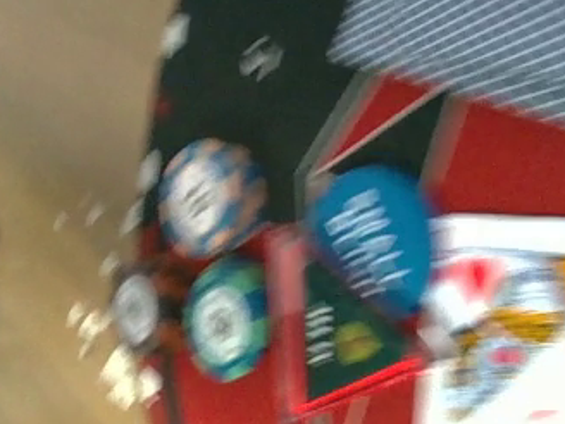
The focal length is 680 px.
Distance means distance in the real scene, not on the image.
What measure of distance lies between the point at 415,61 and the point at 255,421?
140 millimetres

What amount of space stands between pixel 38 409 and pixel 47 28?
217 millimetres

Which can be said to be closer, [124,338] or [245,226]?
[245,226]

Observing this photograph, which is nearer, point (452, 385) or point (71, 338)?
point (452, 385)

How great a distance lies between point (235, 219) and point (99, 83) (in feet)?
0.447

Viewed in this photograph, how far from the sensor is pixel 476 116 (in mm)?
184

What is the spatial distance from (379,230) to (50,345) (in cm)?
24.5

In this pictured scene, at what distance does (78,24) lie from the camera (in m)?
0.340

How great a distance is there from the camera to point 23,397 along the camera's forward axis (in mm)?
402

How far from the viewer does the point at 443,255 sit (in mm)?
189

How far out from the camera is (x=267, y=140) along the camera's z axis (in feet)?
0.792

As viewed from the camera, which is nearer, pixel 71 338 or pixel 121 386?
pixel 121 386

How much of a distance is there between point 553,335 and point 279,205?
0.340ft

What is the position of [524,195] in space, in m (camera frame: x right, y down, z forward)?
(0.061, -0.004, 0.174)

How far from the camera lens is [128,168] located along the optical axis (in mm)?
310

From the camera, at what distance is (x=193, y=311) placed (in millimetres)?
251

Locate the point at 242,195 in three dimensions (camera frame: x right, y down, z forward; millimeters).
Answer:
(-14, -5, 233)

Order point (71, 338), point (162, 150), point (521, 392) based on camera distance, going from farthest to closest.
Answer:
point (71, 338) > point (162, 150) > point (521, 392)

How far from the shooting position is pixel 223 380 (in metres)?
0.261

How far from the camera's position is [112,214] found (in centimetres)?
32.2

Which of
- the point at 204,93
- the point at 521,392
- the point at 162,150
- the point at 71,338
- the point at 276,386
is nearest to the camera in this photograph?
the point at 521,392

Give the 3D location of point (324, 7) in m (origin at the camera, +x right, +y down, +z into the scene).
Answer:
(0.013, -0.065, 0.223)

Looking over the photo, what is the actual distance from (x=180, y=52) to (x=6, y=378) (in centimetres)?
26.2
